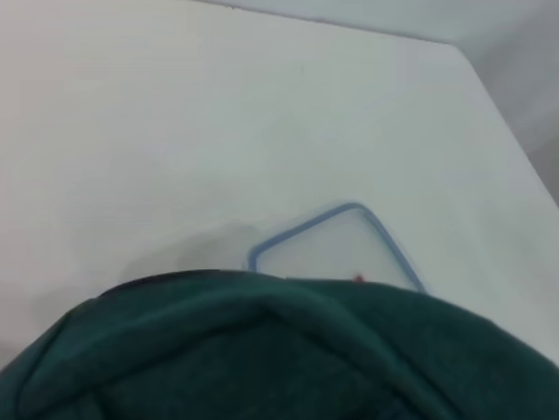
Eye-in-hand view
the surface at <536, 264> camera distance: 29 inches
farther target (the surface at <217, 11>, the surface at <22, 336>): The surface at <217, 11>
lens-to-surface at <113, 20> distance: 19 inches
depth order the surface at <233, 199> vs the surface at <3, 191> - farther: The surface at <233, 199>
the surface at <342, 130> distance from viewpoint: 24 inches
